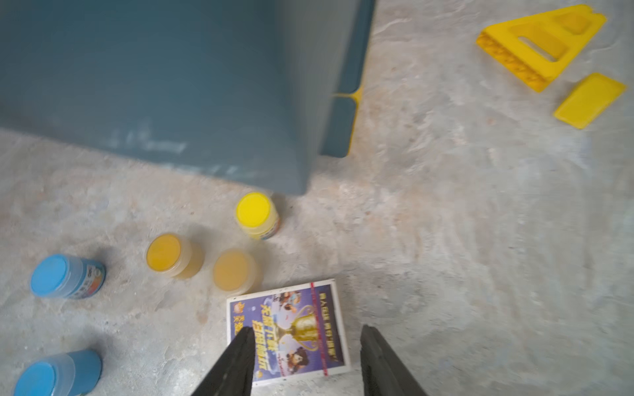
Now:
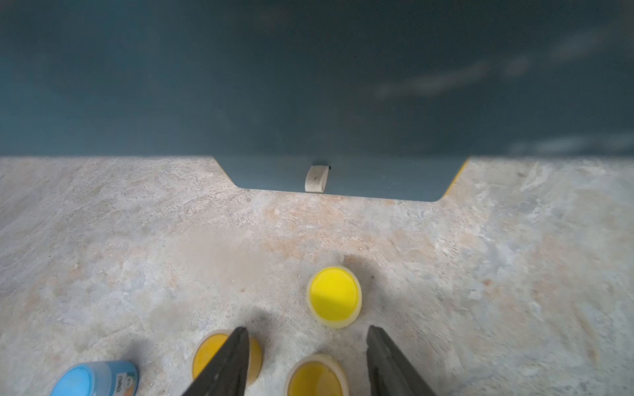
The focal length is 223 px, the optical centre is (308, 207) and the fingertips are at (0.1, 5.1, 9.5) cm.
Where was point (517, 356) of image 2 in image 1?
[373, 258]
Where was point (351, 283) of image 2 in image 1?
[267, 204]
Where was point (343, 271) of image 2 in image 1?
[262, 196]
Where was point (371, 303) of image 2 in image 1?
[287, 224]
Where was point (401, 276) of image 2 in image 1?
[311, 207]
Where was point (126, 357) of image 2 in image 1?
[94, 258]
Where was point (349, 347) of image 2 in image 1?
[267, 252]
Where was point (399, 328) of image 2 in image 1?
[302, 241]
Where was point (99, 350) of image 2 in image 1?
[70, 254]
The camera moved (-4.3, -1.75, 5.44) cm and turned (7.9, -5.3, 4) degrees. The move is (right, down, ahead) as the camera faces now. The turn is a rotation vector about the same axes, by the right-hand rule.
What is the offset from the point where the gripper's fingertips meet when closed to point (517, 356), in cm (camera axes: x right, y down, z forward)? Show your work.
Match in image 1: (373, 258)
Lens distortion: small
With the camera's turn undone = (373, 258) rotated by (-7.9, 5.3, -4) degrees = (404, 288)
Shift in x = 404 - 517 = -113 px
Pixels from centre = 404 - 308 = 96 px
Depth = (focal length * move right - pixels from centre * move ahead) / shift = (223 * (-4.3) - 96 * 5.44) / (-113) = (-958.9 - 522.24) / (-113) = -1481.14 / (-113) = 13.1 cm
Right of the camera ≈ 12.4 cm
Down from the camera ≈ 8.2 cm
From the fingertips = (right, down, depth) - fingertips = (12.4, 8.2, 13.1) - (0.1, 5.1, 9.5) = (12.3, 3.1, 3.6) cm
Between the fingers? no
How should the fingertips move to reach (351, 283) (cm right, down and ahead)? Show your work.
Match in image 1: (267, 204)
Lens distortion: small
With the camera's turn undone = (267, 204) rotated by (-7.9, 5.3, -4) degrees = (289, 237)
Shift in x = 289 - 351 = -62 px
Pixels from centre = 289 - 308 = -19 px
Depth = (focal length * move right - pixels from centre * move ahead) / shift = (223 * (-4.3) - (-19) * 5.44) / (-62) = (-958.9 - (-103.36)) / (-62) = -855.54 / (-62) = 13.8 cm
Right of the camera ≈ 2.7 cm
Down from the camera ≈ 4.4 cm
From the fingertips = (right, down, depth) - fingertips = (2.7, 4.4, 13.8) - (0.1, 5.1, 9.5) = (2.6, -0.7, 4.3) cm
Between the fingers? no
